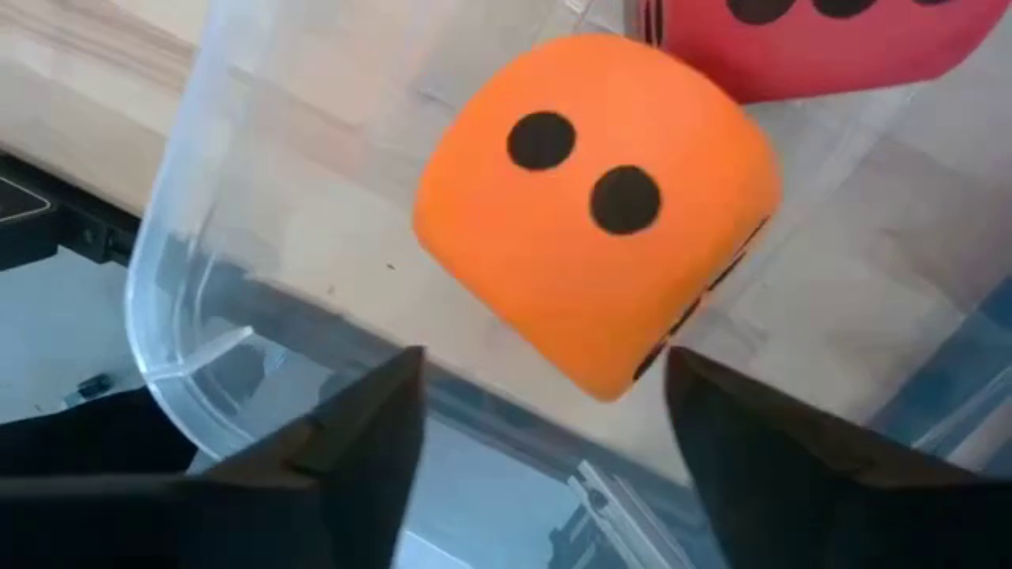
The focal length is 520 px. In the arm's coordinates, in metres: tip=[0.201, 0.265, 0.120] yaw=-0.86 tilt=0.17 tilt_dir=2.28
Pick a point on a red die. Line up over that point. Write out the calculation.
Red die: pixel (791, 38)
Spot straight below the gripper: (578, 221)
Offset right in the picture ≈ 0.052 m
Offset up in the picture ≈ 0.068 m
Picture right, in the arm's axes = (cos(yaw), sin(yaw)) = (cos(-0.86), sin(-0.86)) = (0.652, -0.758)
Picture up, in the arm's axes = (-sin(yaw), cos(yaw)) = (0.758, 0.652)
Move = offset right × picture right + offset up × picture up = 0.052 × (0.652, -0.758) + 0.068 × (0.758, 0.652) = (0.085, 0.005) m
New position = tip + move = (0.201, 0.265) + (0.085, 0.005) = (0.286, 0.270) m
Distance to move = √(0.085² + 0.005²) = 0.085 m
Lined up before the move (within 0.02 m)? 0.085 ≥ 0.02, so no
